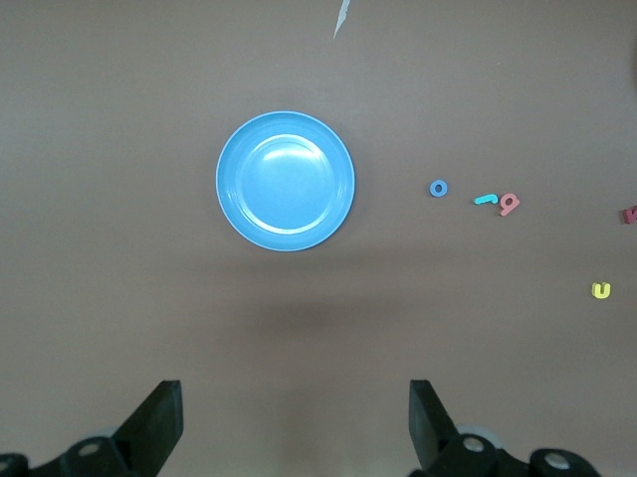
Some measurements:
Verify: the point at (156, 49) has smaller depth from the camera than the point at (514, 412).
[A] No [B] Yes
B
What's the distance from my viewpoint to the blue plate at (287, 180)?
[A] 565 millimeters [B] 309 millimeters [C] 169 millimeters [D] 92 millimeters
A
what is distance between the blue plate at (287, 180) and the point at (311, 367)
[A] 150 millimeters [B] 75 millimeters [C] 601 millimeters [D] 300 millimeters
D
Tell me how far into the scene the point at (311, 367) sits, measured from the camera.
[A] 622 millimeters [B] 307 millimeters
A
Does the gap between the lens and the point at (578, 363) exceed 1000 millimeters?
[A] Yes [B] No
B
